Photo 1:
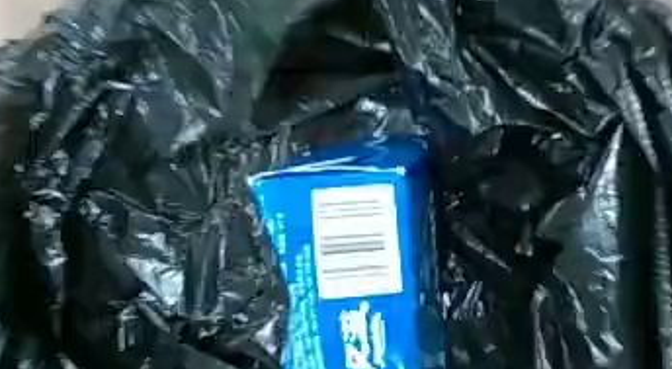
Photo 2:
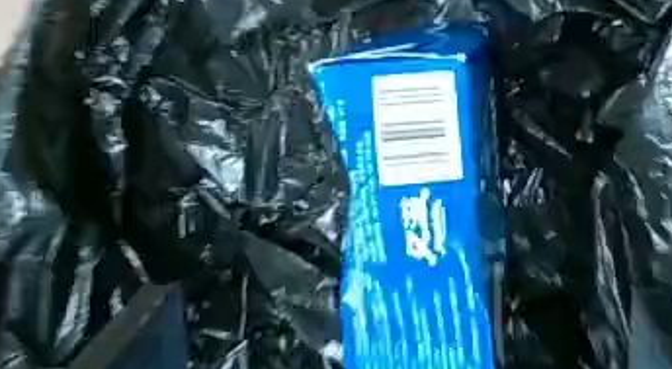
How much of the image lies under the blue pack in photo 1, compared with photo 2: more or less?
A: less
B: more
A
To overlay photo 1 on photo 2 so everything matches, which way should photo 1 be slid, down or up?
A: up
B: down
A
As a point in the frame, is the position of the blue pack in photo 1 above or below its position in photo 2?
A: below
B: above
A
